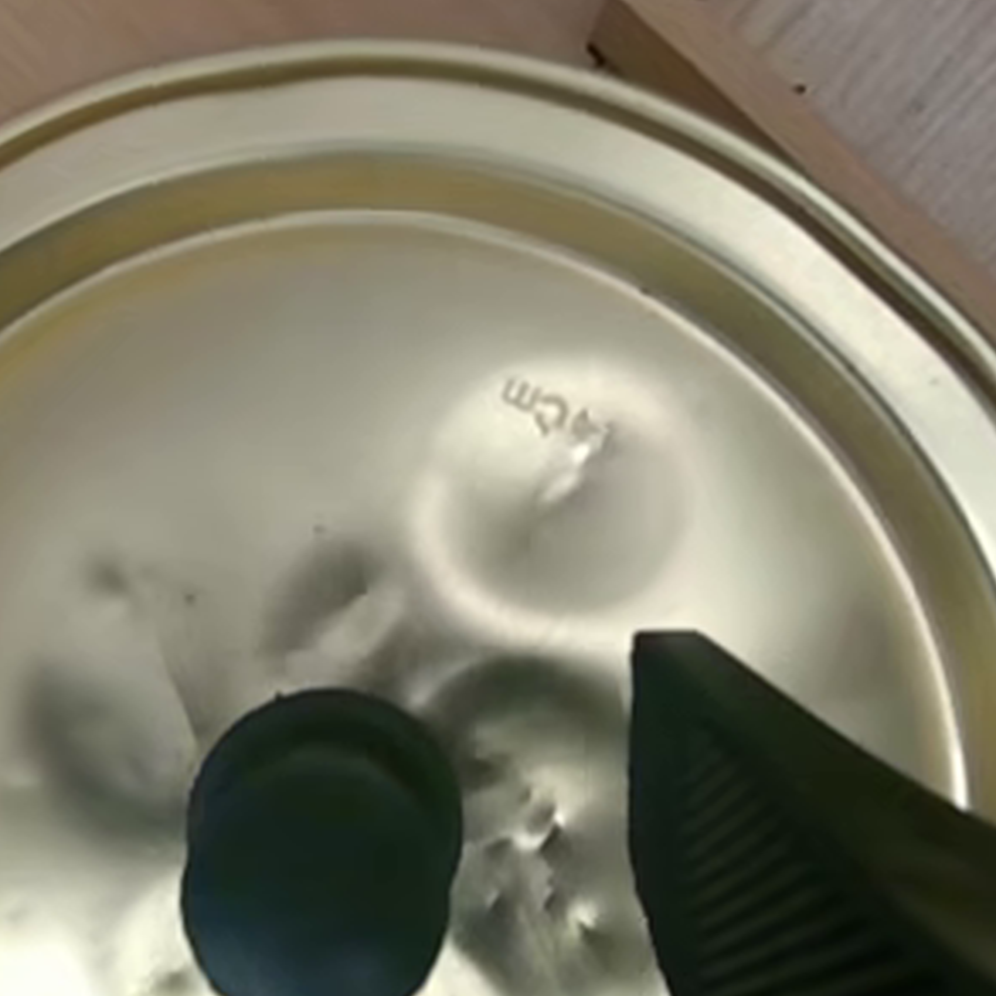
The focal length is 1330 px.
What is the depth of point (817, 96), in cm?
21.0
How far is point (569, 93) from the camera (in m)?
0.145
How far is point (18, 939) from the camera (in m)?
0.138
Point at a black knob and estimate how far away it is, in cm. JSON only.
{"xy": [321, 814], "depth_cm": 11.2}
